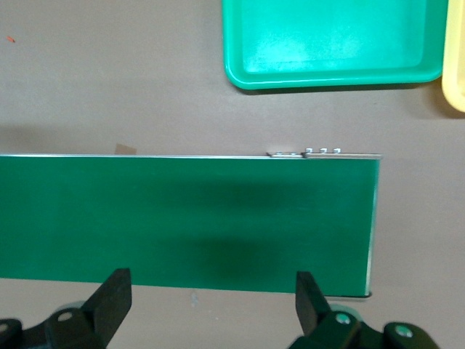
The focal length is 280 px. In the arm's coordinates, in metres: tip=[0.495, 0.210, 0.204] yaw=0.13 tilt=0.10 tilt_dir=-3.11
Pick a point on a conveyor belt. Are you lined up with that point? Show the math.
Conveyor belt: at (189, 217)
Going straight down, the gripper lands at: (236, 217)
Error right in the picture ~ -0.051 m
Error up in the picture ~ 0.000 m
Picture right, in the arm's axes = (cos(yaw), sin(yaw)) = (cos(0.13), sin(0.13)) = (0.992, 0.130)
Picture up, in the arm's axes = (-sin(yaw), cos(yaw)) = (-0.130, 0.992)
Move = error right * picture right + error up * picture up = -0.051 * (0.992, 0.130) + 0.000 * (-0.130, 0.992) = (-0.051, -0.007) m
New position = tip + move = (0.495, 0.210) + (-0.051, -0.007) = (0.444, 0.203) m
Distance to move = sqrt((-0.051)**2 + (-0.007)**2) = 0.051 m
Lined up (within 0.02 m)? 0.051 >= 0.02, so no
